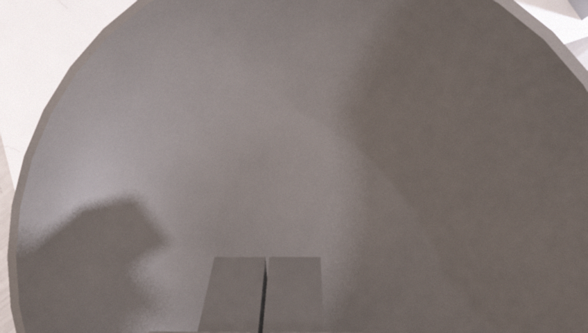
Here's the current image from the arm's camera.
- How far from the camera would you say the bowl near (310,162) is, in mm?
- Close to 149 millimeters.
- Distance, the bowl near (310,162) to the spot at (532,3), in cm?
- Roughly 9.7 centimeters in a straight line.
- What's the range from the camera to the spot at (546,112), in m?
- Approximately 0.114 meters.
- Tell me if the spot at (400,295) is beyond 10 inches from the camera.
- No.
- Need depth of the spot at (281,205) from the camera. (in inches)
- I'd say 5.9 inches.
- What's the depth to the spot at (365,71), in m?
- Somewhere near 0.140 meters.
